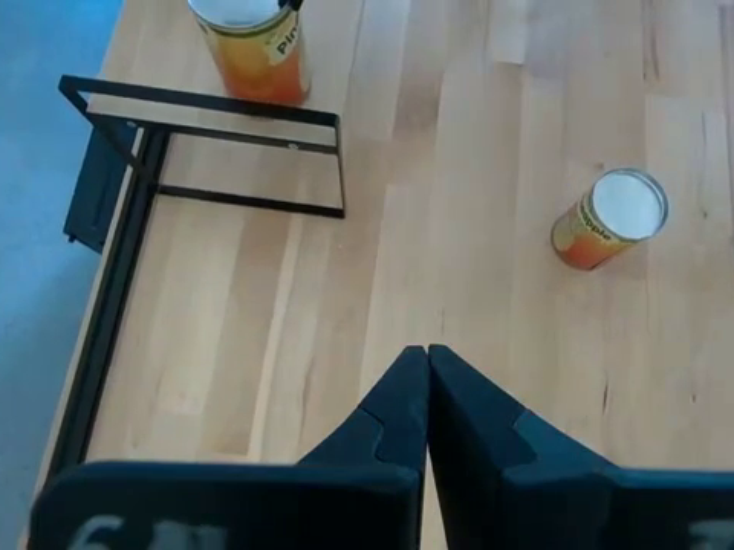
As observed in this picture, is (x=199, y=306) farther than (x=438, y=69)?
No

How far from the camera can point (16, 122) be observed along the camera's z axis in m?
1.479

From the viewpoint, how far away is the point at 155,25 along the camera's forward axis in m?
0.541

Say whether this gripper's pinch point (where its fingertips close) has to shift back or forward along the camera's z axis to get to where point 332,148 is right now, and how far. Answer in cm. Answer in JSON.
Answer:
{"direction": "forward", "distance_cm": 27.3}

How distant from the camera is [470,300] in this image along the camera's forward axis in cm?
50.0

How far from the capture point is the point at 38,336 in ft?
4.298

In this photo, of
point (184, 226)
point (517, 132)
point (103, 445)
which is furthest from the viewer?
point (517, 132)

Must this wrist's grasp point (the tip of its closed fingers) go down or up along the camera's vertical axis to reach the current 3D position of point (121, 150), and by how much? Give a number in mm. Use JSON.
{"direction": "up", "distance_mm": 132}

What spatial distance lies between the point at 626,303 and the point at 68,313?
4.434ft

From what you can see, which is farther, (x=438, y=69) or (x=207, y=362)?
(x=438, y=69)

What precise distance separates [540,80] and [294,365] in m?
0.425

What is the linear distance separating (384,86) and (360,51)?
5.5cm

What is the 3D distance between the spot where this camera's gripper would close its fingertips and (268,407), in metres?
0.390

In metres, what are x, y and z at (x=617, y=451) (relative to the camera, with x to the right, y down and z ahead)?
(0.237, 0.168, 0.461)

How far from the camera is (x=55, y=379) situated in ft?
4.202

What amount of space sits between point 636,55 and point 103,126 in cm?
58.2

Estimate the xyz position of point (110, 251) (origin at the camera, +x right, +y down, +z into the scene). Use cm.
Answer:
(-25.4, -2.3, 49.4)

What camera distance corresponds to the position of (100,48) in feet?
5.105

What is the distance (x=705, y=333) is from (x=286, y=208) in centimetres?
44.8

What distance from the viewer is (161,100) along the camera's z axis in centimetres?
35.7

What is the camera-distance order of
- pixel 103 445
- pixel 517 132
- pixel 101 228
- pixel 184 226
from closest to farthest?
pixel 103 445 → pixel 184 226 → pixel 517 132 → pixel 101 228

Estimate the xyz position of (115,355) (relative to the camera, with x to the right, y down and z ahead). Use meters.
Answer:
(-0.243, 0.078, 0.480)

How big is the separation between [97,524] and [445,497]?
0.062m

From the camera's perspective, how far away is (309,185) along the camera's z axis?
20.92 inches

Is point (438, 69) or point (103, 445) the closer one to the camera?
point (103, 445)

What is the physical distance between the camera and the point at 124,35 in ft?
1.737

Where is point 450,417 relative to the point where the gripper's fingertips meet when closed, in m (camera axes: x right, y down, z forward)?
(0.001, 0.003, -0.029)
